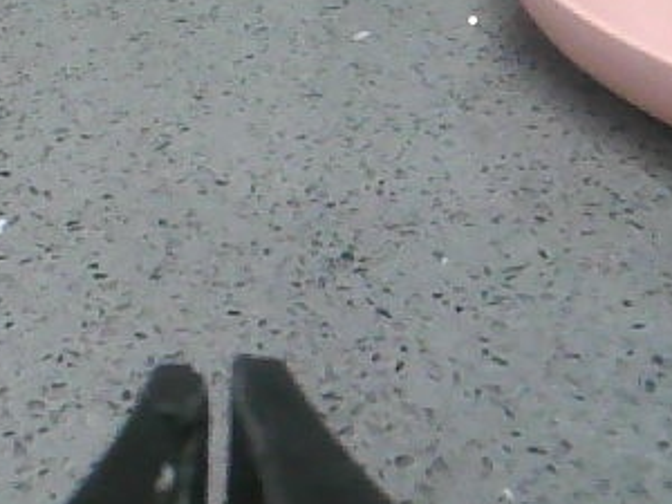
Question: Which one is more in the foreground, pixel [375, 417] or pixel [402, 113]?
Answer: pixel [375, 417]

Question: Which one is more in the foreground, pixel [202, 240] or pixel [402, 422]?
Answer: pixel [402, 422]

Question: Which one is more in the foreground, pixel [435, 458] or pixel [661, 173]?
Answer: pixel [435, 458]

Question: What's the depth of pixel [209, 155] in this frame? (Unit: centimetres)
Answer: about 24.3 cm

